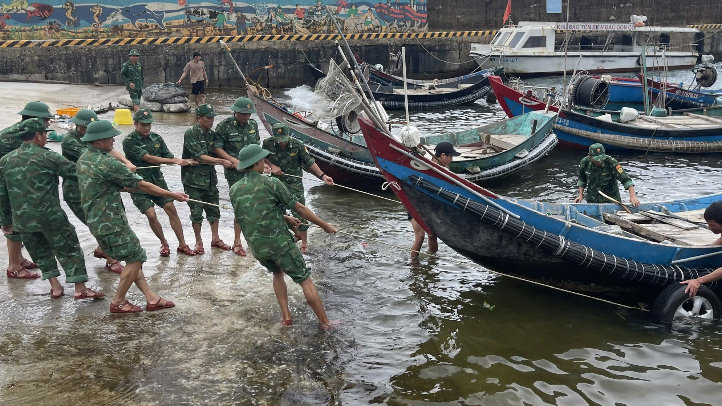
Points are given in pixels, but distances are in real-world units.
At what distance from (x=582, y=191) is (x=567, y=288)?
187 cm

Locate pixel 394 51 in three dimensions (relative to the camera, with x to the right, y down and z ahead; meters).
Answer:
(1.52, -6.89, 28.54)

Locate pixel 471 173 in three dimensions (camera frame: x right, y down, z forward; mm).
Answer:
(1981, -522, 11182)

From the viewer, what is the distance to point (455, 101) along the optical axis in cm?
2184

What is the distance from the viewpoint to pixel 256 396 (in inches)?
183

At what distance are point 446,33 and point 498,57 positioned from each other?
4677 millimetres

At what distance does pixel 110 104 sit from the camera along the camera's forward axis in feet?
55.8

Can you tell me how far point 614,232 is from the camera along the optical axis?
7031mm

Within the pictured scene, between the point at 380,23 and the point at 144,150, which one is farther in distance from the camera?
the point at 380,23

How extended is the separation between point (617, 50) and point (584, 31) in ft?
6.15

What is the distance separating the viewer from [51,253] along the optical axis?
6014mm

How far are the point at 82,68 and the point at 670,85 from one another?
20.3 m

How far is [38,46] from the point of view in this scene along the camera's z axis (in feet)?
74.3

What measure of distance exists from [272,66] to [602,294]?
72.4 ft

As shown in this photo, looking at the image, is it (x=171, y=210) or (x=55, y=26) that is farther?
(x=55, y=26)

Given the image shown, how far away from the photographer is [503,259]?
21.3 feet

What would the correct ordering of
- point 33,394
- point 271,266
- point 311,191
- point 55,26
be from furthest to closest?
point 55,26, point 311,191, point 271,266, point 33,394

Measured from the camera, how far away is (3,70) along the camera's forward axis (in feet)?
72.2

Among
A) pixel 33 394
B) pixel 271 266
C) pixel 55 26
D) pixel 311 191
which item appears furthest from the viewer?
pixel 55 26

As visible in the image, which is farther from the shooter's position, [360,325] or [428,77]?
[428,77]

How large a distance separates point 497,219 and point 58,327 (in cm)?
401

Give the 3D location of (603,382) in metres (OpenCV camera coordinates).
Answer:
(2.04, 1.51, 5.30)

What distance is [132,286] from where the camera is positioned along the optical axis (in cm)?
652
